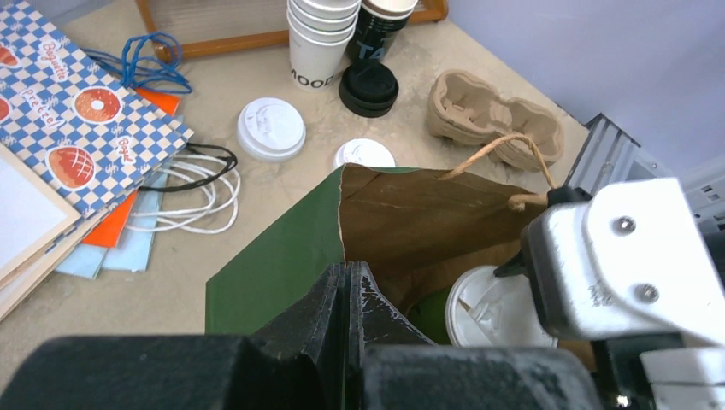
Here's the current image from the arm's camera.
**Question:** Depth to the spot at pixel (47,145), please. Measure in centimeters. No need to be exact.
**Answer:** 39

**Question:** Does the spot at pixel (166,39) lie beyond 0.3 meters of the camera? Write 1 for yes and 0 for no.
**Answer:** 1

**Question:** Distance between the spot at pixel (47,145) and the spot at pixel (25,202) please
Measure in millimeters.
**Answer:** 67

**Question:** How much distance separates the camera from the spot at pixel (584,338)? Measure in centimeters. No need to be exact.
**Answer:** 11

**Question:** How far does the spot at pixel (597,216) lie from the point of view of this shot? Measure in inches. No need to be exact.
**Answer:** 4

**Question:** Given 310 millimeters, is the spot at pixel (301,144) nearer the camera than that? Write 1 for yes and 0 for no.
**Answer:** 0

